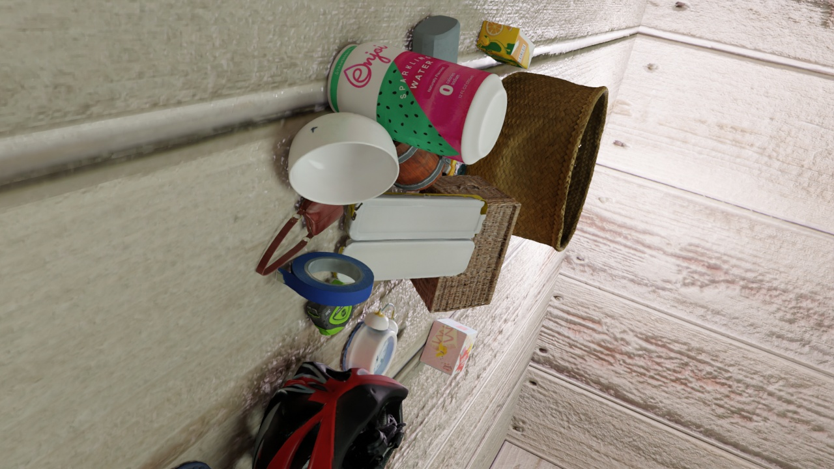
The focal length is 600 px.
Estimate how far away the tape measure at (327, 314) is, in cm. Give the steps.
Edge pixels: (345, 284), (312, 322)
Physical size ~ 6.2 cm
Size in pixels = sqrt((345 - 312)**2 + (322 - 284)**2) = 50 px
Depth = focal length * physical size / size in pixels = 600 * 6.2 / 50 = 74.4 cm
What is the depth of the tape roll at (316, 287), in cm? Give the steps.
Edge pixels: (278, 270), (373, 281)
Physical size ~ 10.4 cm
Size in pixels = sqrt((373 - 278)**2 + (281 - 270)**2) = 96 px
Depth = focal length * physical size / size in pixels = 600 * 10.4 / 96 = 65.0 cm
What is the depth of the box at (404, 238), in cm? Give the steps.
Edge pixels: (345, 229), (481, 229)
Physical size ~ 17.8 cm
Size in pixels = 481 - 345 = 136 px
Depth = focal length * physical size / size in pixels = 600 * 17.8 / 136 = 78.5 cm
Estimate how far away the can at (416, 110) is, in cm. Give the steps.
Edge pixels: (327, 75), (503, 125)
Physical size ~ 18.1 cm
Size in pixels = sqrt((503 - 327)**2 + (125 - 75)**2) = 183 px
Depth = focal length * physical size / size in pixels = 600 * 18.1 / 183 = 59.3 cm
